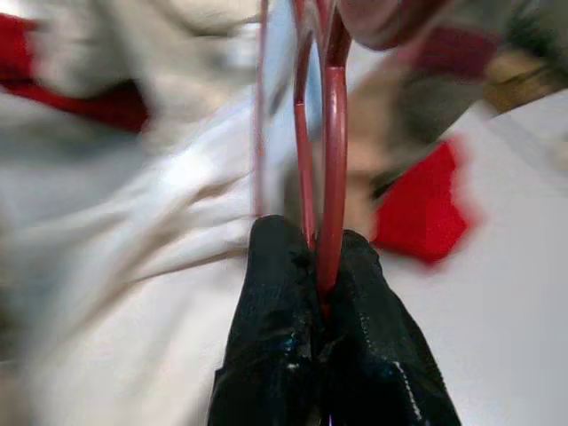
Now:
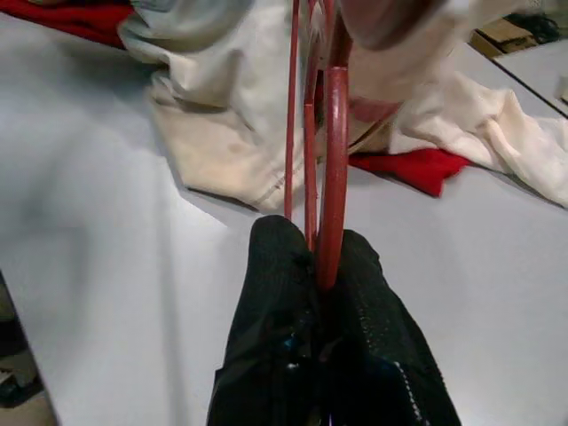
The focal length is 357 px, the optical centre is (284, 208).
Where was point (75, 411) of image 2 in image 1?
out of view
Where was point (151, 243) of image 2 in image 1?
[165, 338]
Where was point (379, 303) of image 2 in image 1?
on the gripper
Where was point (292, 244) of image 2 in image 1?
on the gripper
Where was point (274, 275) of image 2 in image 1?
on the gripper
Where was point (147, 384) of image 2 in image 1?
out of view
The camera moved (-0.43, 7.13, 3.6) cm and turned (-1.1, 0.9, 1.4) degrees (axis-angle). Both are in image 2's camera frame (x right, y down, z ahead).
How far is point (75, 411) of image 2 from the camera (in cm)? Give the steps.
In image 1: out of view, so can't triangulate
Estimated depth ≈ 16.8 cm
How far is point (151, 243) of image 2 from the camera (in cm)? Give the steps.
In image 1: (165, 338)
Lens distortion: small
Without the rotation = (165, 338) rotated by (1.1, -0.9, -1.4) degrees = (163, 334)
Parallax in y = 334 - 243 = 91 px
Pixels from centre = 334 - 208 = 126 px
Depth = (focal length × move down - pixels from centre × move ahead) / parallax = (357 × 7.13 - 126 × 3.6) / 91 = (2545.41 - 453.6) / 91 = 2091.81 / 91 = 23.0 cm
